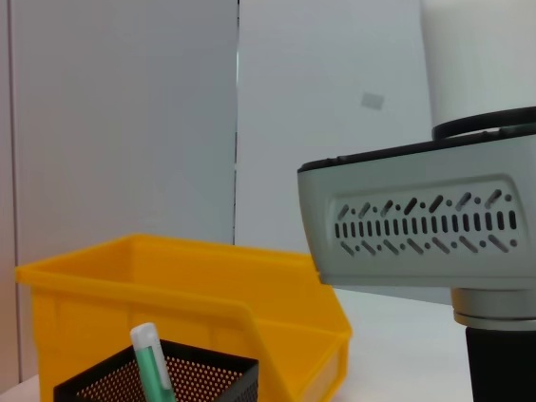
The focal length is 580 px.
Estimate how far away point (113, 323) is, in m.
0.40
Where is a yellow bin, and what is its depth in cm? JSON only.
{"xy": [245, 322], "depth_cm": 36.4}
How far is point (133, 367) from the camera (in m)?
0.32
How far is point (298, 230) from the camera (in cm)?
87.3
